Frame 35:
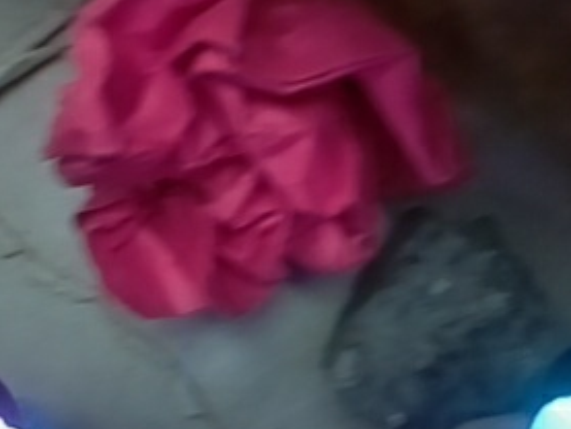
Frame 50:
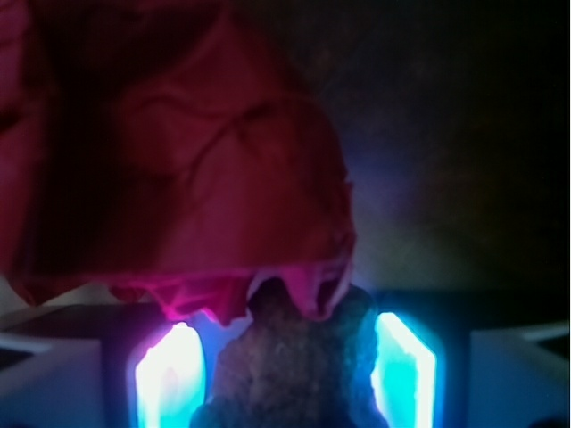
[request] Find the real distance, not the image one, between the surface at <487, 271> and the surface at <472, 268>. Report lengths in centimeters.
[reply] About 0.5 centimeters
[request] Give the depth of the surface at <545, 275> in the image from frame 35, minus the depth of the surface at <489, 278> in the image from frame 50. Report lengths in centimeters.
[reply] 5.1 centimeters
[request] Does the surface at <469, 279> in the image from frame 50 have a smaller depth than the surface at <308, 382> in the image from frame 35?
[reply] Yep
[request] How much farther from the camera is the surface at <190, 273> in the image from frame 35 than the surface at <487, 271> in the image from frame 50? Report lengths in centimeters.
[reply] 2.7 centimeters
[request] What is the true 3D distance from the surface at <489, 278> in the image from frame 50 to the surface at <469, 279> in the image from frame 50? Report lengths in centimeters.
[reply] About 0.7 centimeters
